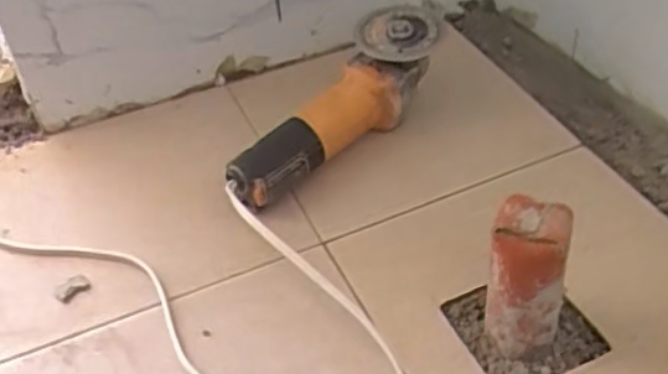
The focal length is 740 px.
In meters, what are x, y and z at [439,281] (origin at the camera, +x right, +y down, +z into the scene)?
(0.092, 0.083, 0.643)

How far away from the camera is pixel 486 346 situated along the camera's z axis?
0.593 m

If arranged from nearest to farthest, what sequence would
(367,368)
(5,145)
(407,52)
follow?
(367,368)
(407,52)
(5,145)

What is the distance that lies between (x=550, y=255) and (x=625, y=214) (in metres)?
0.200

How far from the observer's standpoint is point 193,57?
83.2 centimetres

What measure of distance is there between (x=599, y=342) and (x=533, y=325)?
0.237 feet

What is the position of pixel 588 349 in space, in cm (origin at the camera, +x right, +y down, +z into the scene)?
(20.3, 13.0, 58.4)

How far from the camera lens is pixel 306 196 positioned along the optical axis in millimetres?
717

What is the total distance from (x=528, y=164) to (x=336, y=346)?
0.946 feet

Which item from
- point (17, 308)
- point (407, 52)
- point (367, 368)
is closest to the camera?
point (367, 368)

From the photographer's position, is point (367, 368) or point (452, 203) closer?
point (367, 368)

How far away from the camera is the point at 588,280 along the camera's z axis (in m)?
0.625

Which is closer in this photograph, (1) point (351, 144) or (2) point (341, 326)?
(2) point (341, 326)

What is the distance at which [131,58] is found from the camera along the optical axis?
809 millimetres

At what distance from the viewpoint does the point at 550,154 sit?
751 mm

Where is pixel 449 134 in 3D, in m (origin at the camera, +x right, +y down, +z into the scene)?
(0.122, -0.056, 0.777)

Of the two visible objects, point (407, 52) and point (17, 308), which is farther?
point (407, 52)

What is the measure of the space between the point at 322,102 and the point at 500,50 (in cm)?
30.0

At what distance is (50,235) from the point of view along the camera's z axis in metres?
0.708

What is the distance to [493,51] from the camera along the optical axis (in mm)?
921

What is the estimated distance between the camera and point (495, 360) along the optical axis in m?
0.586

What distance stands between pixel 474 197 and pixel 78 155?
1.386 feet

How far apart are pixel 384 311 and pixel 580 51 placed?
41.6 centimetres
